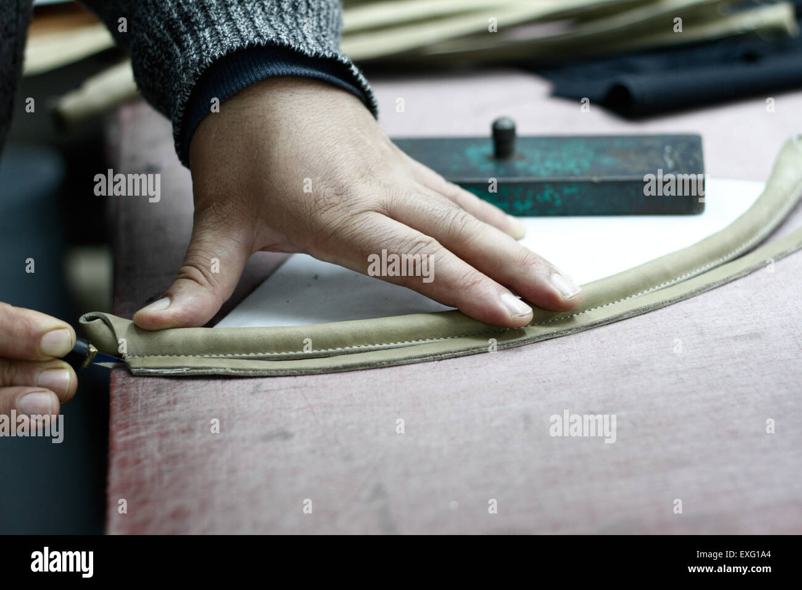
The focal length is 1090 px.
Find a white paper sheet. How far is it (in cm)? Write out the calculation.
Position in the image: (545, 235)
Opposite edges: (219, 323), (761, 191)
Size in pixels = √((761 - 219)² + (323 - 191)²) = 558 px
Actual size ≈ 25.0 cm
Depth = focal length × actual size / size in pixels = 1090 × 25.0 / 558 = 48.8 cm
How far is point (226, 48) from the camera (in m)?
0.455
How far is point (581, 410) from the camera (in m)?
0.399
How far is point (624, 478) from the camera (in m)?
0.371
